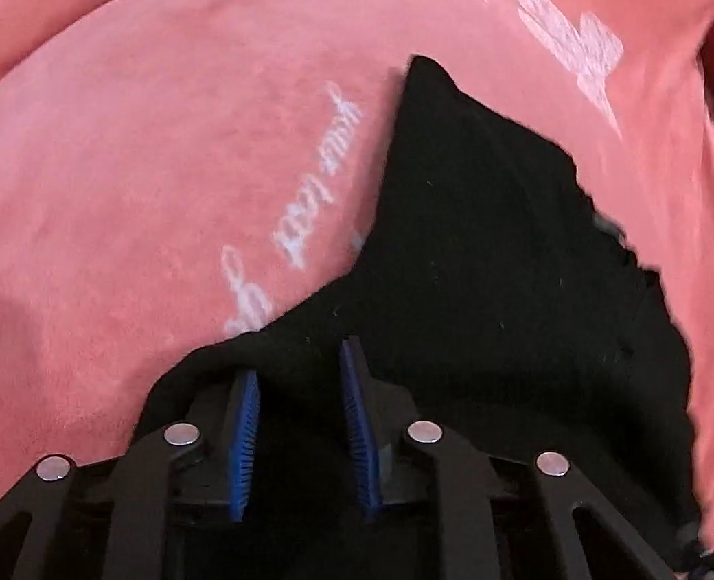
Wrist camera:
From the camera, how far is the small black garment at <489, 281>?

I'd estimate 6.3 inches.

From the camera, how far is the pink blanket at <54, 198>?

I'd estimate 4.5 inches.

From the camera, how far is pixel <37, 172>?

I'd estimate 4.6 inches.

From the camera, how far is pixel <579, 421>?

I'd estimate 6.6 inches.

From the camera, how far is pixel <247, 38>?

I'd estimate 7.1 inches.

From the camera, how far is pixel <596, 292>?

I'd estimate 7.9 inches.

